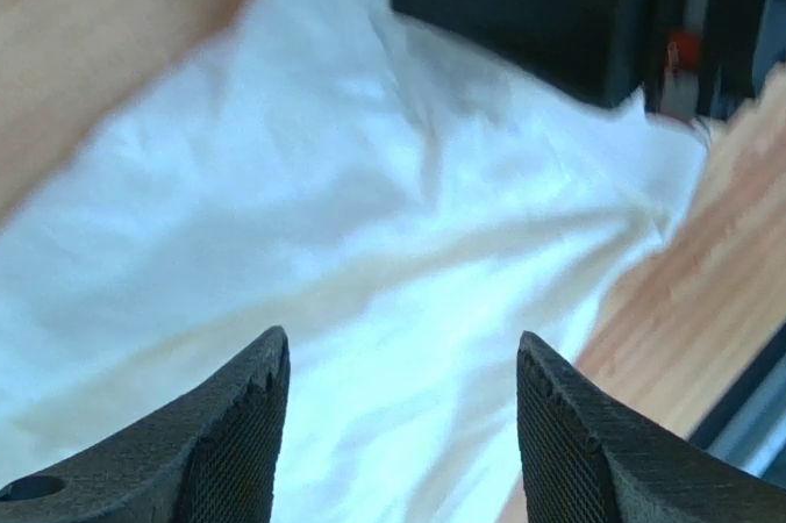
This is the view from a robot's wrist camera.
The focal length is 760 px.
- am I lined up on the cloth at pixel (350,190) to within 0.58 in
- no
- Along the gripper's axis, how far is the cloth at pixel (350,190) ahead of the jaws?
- 8 cm
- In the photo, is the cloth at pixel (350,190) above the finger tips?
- yes
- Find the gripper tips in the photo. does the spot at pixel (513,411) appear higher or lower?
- lower
